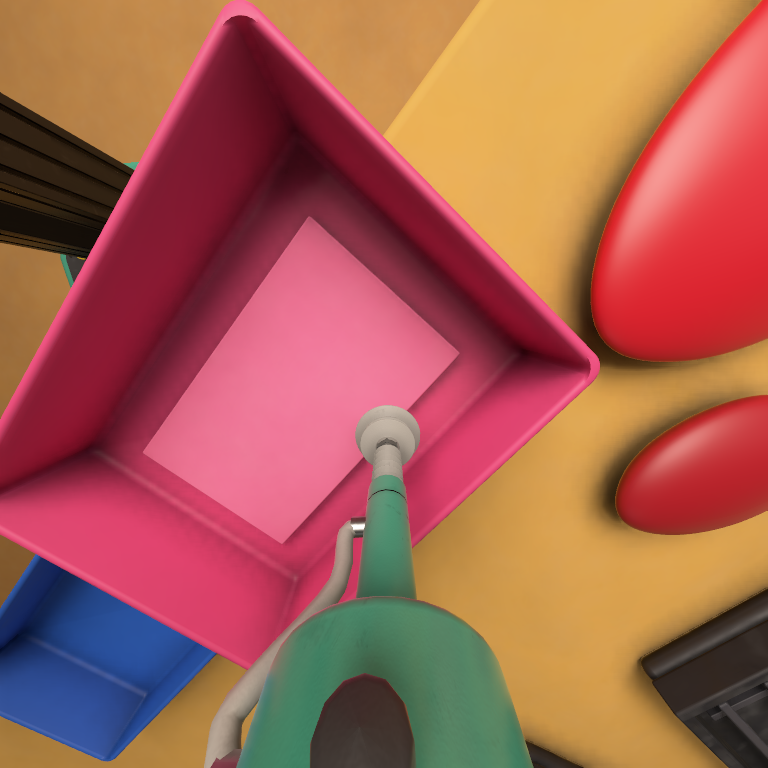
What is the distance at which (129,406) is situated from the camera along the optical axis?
9.91 inches

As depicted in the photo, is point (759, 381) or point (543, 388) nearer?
point (543, 388)

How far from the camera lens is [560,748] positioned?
0.386m

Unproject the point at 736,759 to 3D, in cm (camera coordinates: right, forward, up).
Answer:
(40.4, 31.1, -43.0)

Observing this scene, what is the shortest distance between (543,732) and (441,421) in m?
0.496

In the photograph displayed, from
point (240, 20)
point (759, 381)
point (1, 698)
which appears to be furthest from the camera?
point (1, 698)

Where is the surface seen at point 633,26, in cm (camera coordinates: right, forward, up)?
(17.4, 18.9, 24.9)

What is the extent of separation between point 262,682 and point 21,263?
1.606 m

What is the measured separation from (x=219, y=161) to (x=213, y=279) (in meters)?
0.088

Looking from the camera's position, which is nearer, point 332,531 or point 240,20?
point 240,20

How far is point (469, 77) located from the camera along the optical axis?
0.196m

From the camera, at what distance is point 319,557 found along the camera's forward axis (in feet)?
0.954

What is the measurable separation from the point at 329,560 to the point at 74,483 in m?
0.233

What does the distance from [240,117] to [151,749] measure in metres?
0.757

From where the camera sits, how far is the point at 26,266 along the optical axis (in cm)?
95.4

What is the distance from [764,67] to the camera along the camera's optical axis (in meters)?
0.159

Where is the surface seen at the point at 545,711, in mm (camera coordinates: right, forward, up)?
(218, 367, -443)

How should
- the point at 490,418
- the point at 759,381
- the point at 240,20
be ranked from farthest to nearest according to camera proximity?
the point at 759,381
the point at 490,418
the point at 240,20

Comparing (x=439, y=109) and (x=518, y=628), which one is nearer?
(x=439, y=109)

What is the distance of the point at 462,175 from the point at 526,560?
1.263 feet

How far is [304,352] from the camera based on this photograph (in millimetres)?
228

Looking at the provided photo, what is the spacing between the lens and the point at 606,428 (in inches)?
10.40

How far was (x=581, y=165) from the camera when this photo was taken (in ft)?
0.688
